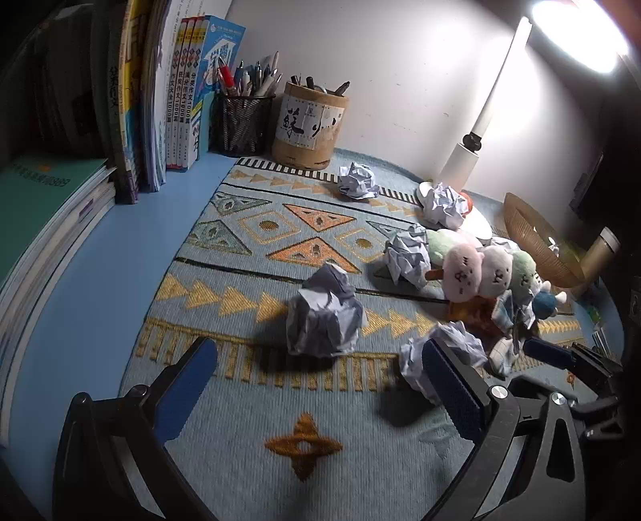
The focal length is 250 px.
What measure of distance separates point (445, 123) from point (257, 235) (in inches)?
15.58

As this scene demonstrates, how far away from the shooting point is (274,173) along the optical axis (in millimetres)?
318

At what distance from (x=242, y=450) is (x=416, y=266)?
19.2 centimetres

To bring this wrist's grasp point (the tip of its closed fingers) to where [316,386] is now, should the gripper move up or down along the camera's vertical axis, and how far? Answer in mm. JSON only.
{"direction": "down", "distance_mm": 41}

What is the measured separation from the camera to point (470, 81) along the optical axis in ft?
0.924

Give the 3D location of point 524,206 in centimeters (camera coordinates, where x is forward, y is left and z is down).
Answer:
(44.0, -51.7, -15.2)

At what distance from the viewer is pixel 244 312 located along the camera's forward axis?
16.9 centimetres

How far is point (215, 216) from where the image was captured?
230 millimetres

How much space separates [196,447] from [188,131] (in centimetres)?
31.3

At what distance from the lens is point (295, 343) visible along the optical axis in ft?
0.454

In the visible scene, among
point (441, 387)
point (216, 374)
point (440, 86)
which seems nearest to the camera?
point (441, 387)

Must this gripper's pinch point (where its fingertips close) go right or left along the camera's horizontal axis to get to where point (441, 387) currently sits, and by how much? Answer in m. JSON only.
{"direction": "right", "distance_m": 0.051}

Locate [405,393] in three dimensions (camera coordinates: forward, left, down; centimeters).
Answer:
(15.3, -6.3, 9.0)

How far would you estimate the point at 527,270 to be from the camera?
178mm

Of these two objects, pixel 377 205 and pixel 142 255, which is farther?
pixel 377 205

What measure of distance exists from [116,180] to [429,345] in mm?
311

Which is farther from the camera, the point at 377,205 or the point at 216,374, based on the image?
the point at 377,205

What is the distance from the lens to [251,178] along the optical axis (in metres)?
0.295

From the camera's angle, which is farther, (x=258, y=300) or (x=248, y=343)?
(x=258, y=300)

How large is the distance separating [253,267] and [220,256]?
0.102ft

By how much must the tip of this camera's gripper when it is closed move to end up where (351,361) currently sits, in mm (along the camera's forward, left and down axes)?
(32, -24, 31)

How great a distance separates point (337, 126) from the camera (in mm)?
311

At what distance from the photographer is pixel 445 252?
0.240 meters

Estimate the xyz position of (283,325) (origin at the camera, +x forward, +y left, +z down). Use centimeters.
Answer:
(17.0, 2.5, 4.1)

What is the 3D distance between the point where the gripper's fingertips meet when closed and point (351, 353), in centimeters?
5.1

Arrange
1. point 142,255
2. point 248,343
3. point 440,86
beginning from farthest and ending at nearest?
point 440,86, point 142,255, point 248,343

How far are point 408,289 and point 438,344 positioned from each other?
0.449 ft
